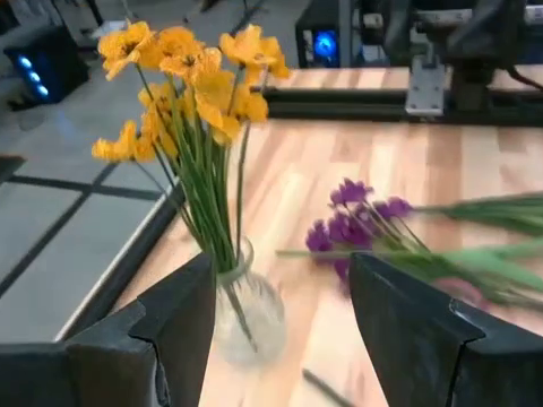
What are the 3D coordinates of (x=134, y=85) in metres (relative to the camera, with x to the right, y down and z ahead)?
(-1.217, -1.042, 3.158)

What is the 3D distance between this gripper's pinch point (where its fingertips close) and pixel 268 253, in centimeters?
33.8

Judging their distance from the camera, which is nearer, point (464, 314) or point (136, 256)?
point (464, 314)

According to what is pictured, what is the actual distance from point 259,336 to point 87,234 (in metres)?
1.82

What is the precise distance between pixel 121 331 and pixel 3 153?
3.36 m

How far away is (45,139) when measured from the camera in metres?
2.73

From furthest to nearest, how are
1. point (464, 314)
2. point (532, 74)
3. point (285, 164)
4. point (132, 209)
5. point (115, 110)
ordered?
point (115, 110) → point (132, 209) → point (532, 74) → point (285, 164) → point (464, 314)

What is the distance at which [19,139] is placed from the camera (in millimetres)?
2800

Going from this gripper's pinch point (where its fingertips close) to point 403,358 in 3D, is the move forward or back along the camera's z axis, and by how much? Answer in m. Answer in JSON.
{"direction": "back", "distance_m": 0.033}

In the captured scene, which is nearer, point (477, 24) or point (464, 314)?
point (464, 314)

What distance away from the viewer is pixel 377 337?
88 millimetres

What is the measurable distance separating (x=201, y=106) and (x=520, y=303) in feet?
1.13

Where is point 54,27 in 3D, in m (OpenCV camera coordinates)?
(-1.889, -1.533, 3.059)

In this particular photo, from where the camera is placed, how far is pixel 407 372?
75mm

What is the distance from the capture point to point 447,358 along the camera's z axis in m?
0.06

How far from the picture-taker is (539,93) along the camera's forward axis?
21.78 inches

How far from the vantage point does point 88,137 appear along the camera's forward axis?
8.655 ft

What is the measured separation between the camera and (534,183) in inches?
18.15

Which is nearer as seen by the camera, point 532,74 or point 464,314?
point 464,314

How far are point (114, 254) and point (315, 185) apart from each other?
1479mm

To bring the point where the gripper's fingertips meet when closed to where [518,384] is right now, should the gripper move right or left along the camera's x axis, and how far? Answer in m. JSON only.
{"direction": "right", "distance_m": 0.029}

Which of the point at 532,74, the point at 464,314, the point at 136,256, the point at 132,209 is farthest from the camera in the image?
the point at 132,209

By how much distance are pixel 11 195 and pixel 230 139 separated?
8.621 feet

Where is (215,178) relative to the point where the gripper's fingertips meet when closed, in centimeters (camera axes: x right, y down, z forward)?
(-4.0, -3.7, 12.8)

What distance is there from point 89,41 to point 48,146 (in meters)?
1.73

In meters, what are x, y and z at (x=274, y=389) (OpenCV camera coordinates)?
(0.002, 0.169, 0.330)

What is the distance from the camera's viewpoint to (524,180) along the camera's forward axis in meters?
0.47
